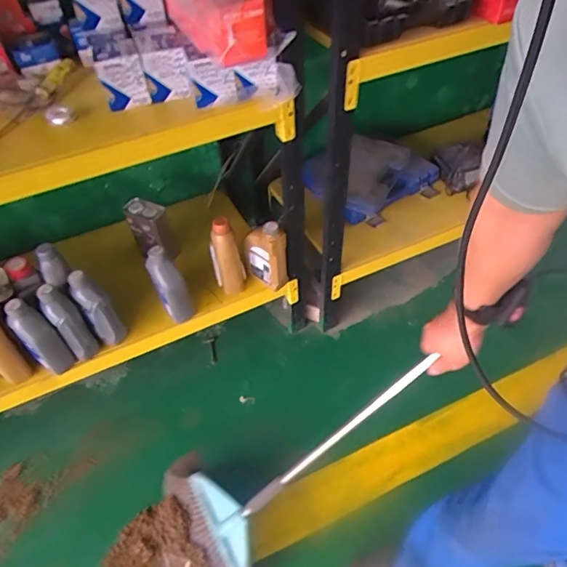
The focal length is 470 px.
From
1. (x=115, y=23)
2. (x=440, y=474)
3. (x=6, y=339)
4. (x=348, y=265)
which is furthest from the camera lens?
(x=348, y=265)

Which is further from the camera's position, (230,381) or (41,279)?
(230,381)

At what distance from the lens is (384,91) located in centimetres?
159.1

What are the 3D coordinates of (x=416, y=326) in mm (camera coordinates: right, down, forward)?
(403, 131, 1431)

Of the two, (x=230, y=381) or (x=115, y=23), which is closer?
(x=115, y=23)

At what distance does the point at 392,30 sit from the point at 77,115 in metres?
0.614

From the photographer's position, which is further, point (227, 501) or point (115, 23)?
point (227, 501)

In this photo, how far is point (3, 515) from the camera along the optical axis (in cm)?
116.7

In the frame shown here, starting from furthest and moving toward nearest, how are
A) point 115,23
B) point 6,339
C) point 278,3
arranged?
1. point 6,339
2. point 115,23
3. point 278,3

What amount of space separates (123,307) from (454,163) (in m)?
1.119

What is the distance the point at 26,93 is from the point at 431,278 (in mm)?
1234

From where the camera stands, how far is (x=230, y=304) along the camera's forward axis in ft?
4.159

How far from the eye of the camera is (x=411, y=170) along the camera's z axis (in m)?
1.487

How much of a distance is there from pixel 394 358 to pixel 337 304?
23.6cm

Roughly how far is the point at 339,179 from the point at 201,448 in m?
0.771

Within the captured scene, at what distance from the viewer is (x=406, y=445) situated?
1227 millimetres

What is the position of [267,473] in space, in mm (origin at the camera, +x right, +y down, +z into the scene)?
(-41, 476, 1180)

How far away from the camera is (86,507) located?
1.170m

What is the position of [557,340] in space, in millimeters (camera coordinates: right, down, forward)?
(757, 157, 1301)

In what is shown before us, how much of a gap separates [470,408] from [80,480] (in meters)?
1.035

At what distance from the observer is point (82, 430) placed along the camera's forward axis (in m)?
1.314

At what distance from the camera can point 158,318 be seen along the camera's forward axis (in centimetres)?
124.1

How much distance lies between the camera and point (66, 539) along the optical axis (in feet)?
3.699
